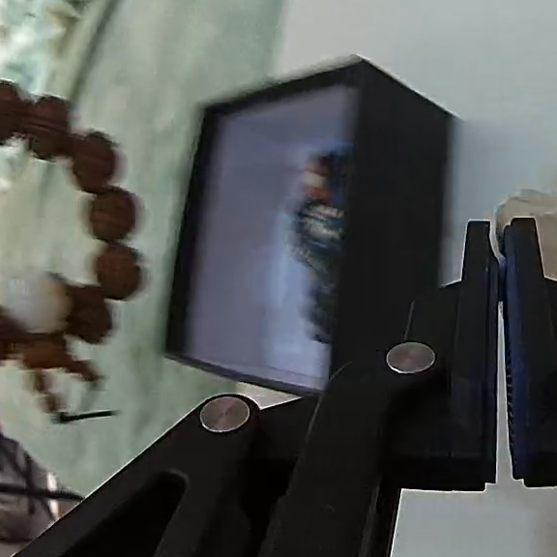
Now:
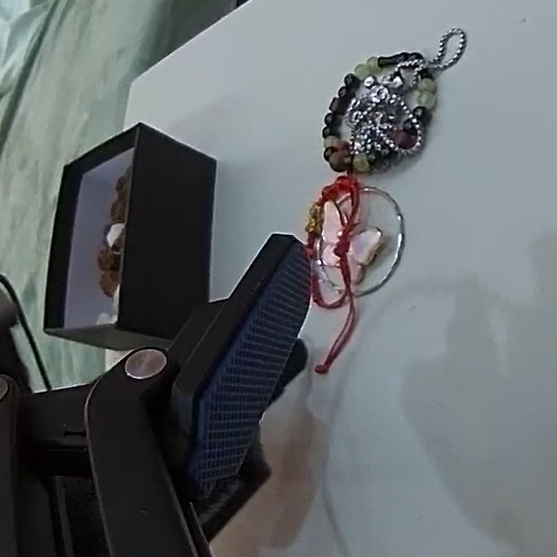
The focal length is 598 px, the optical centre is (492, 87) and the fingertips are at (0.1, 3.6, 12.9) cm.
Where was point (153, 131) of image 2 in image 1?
[376, 70]
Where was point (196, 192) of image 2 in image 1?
[427, 162]
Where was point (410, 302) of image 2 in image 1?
out of view
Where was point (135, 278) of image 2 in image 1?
[352, 286]
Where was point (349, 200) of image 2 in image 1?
out of view
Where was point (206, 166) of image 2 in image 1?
[439, 124]
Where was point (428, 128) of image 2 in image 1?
out of view
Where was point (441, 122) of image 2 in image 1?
out of view
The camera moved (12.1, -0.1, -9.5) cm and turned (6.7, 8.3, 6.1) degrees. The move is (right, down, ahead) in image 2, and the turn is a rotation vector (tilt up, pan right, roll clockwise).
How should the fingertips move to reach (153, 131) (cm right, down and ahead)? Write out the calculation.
Match in image 1: (376, 70)
Lens distortion: too large to triangulate
Depth by eye ≈ 29.3 cm
Right of the camera ≈ -18.8 cm
Down from the camera ≈ 2.4 cm
Offset = (right, down, depth) - fingertips = (-18.8, 2.4, 29.3) - (0.1, 3.6, 12.9) = (-18.9, -1.2, 16.4) cm
Between the fingers? no
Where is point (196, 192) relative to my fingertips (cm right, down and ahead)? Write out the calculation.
Match in image 1: (427, 162)
Lens distortion: too large to triangulate
Depth by eye ≈ 31.1 cm
Right of the camera ≈ -17.1 cm
Down from the camera ≈ 6.1 cm
Offset = (right, down, depth) - fingertips = (-17.1, 6.1, 31.1) - (0.1, 3.6, 12.9) = (-17.2, 2.5, 18.2) cm
Between the fingers? no
